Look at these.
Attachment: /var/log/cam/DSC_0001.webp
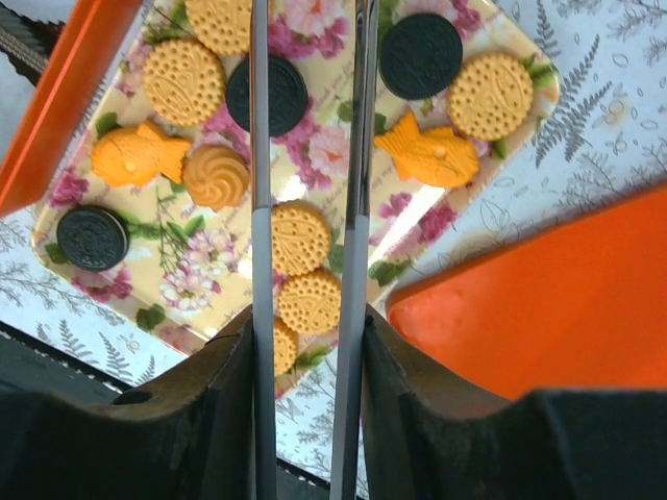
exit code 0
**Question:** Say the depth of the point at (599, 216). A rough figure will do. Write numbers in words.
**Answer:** Two hundred ninety-three millimetres.

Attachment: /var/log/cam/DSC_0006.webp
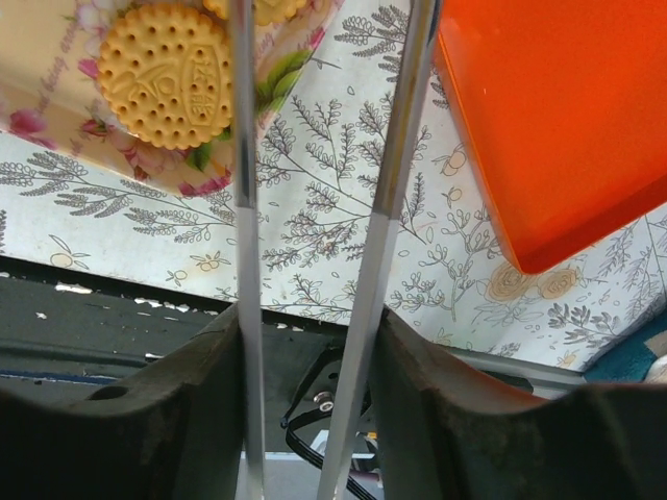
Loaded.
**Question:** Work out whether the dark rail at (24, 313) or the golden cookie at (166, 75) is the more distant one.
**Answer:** The dark rail.

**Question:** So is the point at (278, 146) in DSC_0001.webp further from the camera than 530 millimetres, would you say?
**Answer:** No.

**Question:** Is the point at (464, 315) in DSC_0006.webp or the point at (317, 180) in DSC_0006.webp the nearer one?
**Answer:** The point at (317, 180) in DSC_0006.webp.

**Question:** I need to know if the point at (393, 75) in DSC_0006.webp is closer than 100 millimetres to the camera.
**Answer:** No.

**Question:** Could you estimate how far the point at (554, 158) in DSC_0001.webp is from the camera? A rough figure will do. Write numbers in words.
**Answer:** Two hundred ninety-two millimetres.

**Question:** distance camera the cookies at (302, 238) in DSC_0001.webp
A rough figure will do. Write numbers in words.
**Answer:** Two hundred ninety-two millimetres.

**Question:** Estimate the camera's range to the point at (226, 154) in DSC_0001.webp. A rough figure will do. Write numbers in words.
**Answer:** Two hundred seventy-five millimetres.

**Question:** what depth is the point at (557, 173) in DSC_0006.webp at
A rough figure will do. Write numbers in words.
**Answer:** Two hundred fifty-one millimetres.

